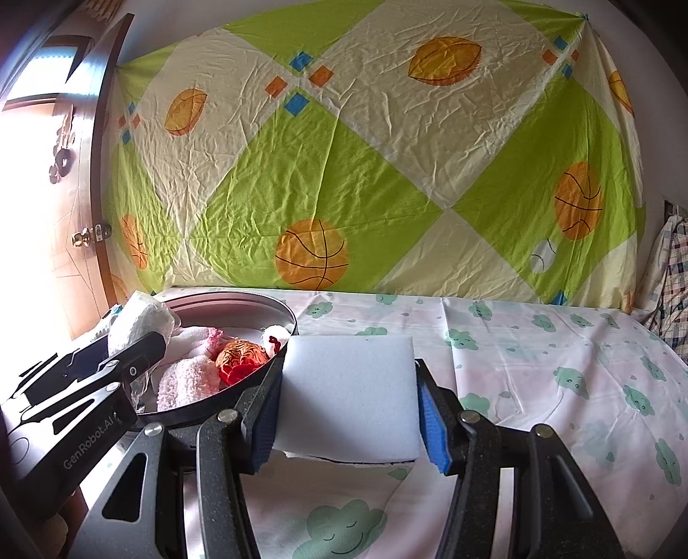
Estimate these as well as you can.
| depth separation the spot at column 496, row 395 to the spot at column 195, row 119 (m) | 0.191 |
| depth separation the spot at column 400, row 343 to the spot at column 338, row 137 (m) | 0.287 |
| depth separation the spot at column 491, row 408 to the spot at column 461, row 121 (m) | 0.133 |
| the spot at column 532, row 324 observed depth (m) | 0.360 |
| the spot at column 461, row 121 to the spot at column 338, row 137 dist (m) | 0.214 |
